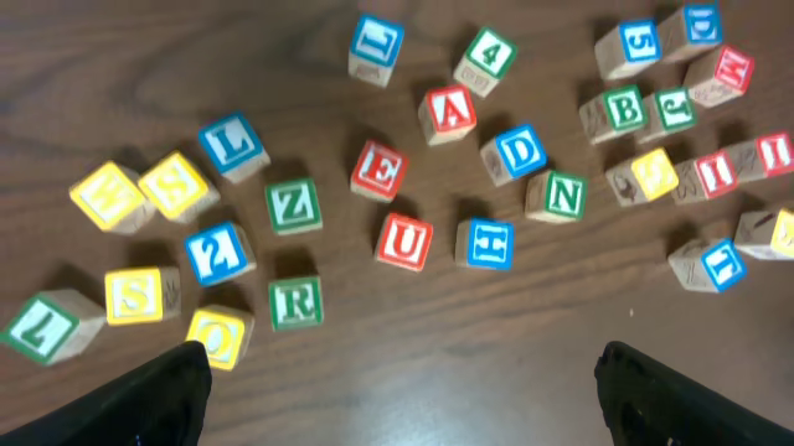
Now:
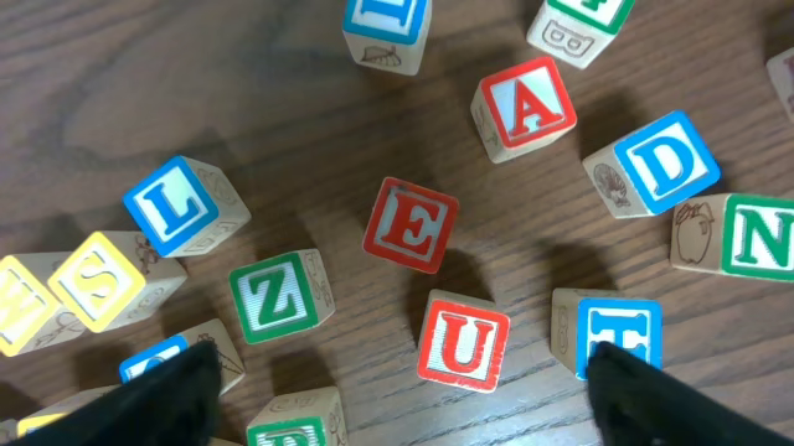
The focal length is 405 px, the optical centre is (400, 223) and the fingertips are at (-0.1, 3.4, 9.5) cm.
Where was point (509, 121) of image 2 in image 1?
[440, 117]
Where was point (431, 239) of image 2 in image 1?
[391, 178]
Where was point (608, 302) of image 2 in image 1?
[487, 223]
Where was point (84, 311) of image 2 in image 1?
[163, 204]
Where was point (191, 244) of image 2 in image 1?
[238, 170]
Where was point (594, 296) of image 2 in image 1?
[480, 221]
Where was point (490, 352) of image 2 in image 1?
[421, 246]
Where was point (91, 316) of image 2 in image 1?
[167, 208]
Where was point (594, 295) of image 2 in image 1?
[480, 221]
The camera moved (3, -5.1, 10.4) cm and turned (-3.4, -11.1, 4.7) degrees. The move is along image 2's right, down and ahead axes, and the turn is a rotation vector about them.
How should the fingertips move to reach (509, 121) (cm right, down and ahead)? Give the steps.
Match in image 1: (440, 117)
Lens distortion: small
Without the rotation = (440, 117) rotated by (3.4, 11.1, -4.7) degrees = (513, 80)
Shift in y = 80 − 121 = -41 px
Pixels from centre = 80 − 223 = -143 px
Depth = (focal length × move down − pixels from centre × move ahead) ÷ shift = (405 × (-5.1) − (-143) × 10.4) ÷ (-41) = (-2065.5 − (-1487.2)) ÷ (-41) = -578.3 ÷ (-41) = 14.1 cm
Right of the camera = (x − centre x) × depth ÷ focal length = (509 − 400) × 14.1 ÷ 405 = 3.8 cm
Down from the camera = (y − centre y) × depth ÷ focal length = (121 − 223) × 14.1 ÷ 405 = -3.6 cm
Offset = (right, down, depth) − fingertips = (3.8, -3.6, 14.1) − (-0.1, 3.4, 9.5) = (3.9, -7.0, 4.6) cm
Between the fingers? no
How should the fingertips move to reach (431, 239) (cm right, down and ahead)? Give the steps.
Match in image 1: (391, 178)
Lens distortion: small
Without the rotation = (391, 178) rotated by (3.4, 11.1, -4.7) degrees = (466, 150)
Shift in y = 150 − 239 = -89 px
Pixels from centre = 150 − 223 = -73 px
Depth = (focal length × move down − pixels from centre × move ahead) ÷ shift = (405 × (-5.1) − (-73) × 10.4) ÷ (-89) = (-2065.5 − (-759.2)) ÷ (-89) = -1306.3 ÷ (-89) = 14.7 cm
Right of the camera = (x − centre x) × depth ÷ focal length = (431 − 400) × 14.7 ÷ 405 = 1.1 cm
Down from the camera = (y − centre y) × depth ÷ focal length = (239 − 223) × 14.7 ÷ 405 = 0.6 cm
Offset = (right, down, depth) − fingertips = (1.1, 0.6, 14.7) − (-0.1, 3.4, 9.5) = (1.2, -2.8, 5.2) cm
Between the fingers? no
